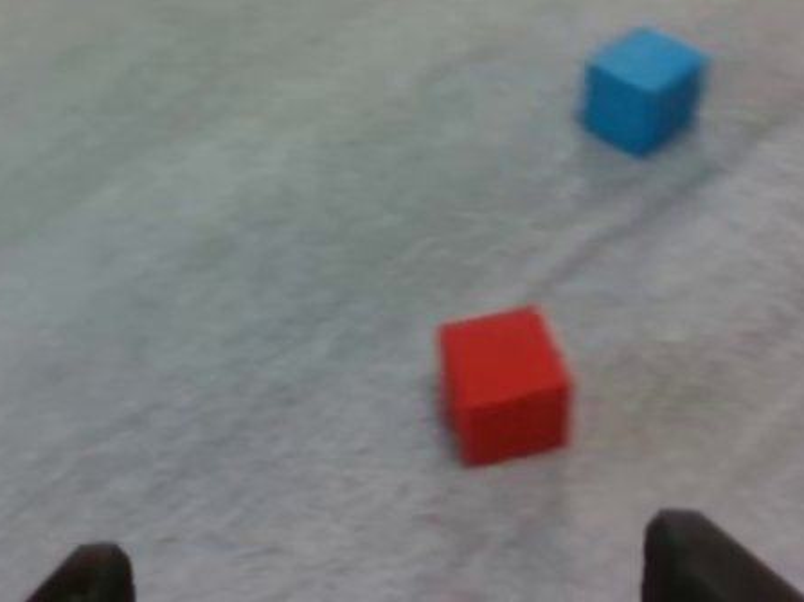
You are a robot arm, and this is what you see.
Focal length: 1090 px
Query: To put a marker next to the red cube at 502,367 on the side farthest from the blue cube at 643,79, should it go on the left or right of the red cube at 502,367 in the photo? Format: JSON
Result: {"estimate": "left"}
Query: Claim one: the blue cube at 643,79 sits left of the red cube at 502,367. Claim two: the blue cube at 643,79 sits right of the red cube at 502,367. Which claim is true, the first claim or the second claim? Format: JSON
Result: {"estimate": "the second claim"}
